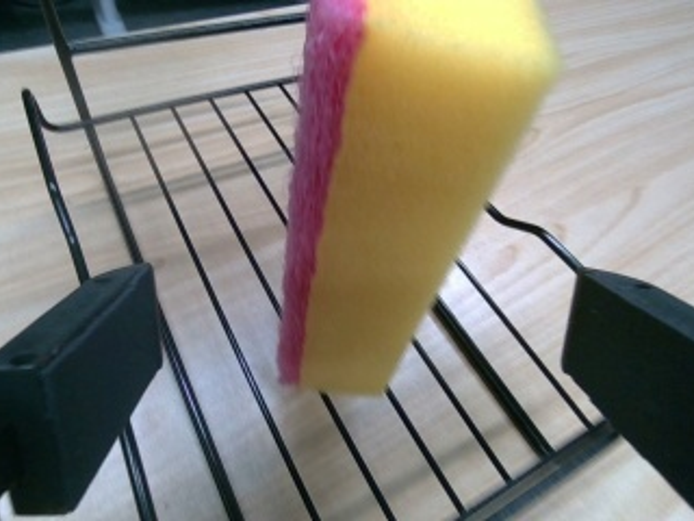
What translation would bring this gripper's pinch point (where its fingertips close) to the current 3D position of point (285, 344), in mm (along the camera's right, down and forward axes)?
(-18, 14, 5)

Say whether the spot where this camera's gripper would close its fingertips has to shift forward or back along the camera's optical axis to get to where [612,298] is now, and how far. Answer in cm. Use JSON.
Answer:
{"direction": "back", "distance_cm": 2.9}

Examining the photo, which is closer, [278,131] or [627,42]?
[278,131]

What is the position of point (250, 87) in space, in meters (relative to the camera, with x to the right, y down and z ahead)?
(-0.045, -0.080, 0.216)

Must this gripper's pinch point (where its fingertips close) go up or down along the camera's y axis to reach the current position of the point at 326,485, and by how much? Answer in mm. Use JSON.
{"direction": "down", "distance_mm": 67}

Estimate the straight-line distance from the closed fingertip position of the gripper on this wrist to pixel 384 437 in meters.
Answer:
0.08

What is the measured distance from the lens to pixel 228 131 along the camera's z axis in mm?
226

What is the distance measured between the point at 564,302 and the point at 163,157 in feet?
0.66

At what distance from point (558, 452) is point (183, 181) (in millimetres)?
187

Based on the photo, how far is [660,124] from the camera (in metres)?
0.32

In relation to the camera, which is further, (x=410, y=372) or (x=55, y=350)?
(x=410, y=372)

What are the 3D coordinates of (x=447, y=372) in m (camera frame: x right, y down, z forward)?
(0.039, 0.044, 0.188)

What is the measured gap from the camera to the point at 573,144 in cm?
28.9

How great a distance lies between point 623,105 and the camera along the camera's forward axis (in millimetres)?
324

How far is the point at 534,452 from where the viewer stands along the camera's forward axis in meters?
0.18

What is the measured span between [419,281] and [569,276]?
0.549ft

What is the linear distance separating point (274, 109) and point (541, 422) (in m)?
0.20

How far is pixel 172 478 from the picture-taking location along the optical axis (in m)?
0.15

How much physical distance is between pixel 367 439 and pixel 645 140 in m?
0.26

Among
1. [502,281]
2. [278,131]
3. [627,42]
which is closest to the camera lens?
[502,281]

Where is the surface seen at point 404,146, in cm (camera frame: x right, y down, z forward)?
(0.8, -1.5, 6.3)

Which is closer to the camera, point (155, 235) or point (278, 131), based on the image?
point (155, 235)

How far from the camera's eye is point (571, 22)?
1.257 feet

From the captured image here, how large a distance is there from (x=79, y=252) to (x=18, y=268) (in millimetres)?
76

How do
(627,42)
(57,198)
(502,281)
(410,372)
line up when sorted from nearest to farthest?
1. (57,198)
2. (410,372)
3. (502,281)
4. (627,42)

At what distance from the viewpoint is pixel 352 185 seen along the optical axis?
0.07 metres

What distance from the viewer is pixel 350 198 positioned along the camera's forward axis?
0.236 ft
